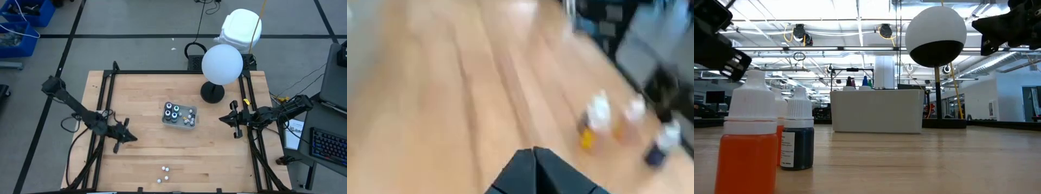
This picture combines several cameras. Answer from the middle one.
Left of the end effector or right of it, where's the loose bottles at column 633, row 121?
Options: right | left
right
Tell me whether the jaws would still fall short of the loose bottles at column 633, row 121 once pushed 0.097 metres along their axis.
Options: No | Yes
Yes
